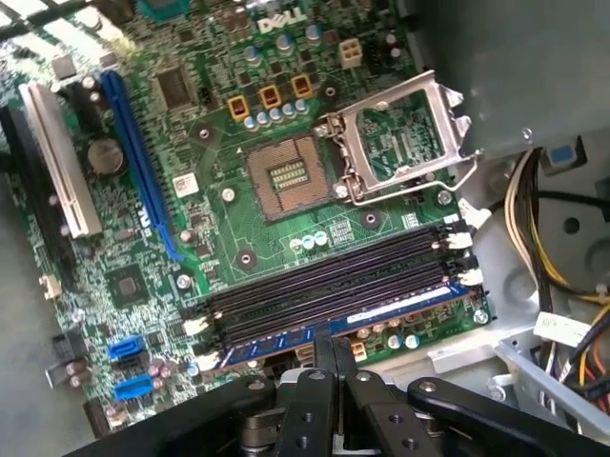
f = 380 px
Input: The open processor socket at (x=285, y=175) — how wide is it in reality in mm? Answer in a sentence.
Output: A gripper closing on the open processor socket at (x=285, y=175) needs an opening of about 41 millimetres.
Input: Between the motherboard at (x=238, y=238) and the ram at (x=376, y=309), what's the distance in mm? Answer in a sentence.
Output: Between the motherboard at (x=238, y=238) and the ram at (x=376, y=309), the distance is 87 millimetres.
Input: From where this photo was taken, how far away is the open processor socket at (x=285, y=175) in mm? Answer in a sentence.
Output: The depth of the open processor socket at (x=285, y=175) is 213 millimetres.
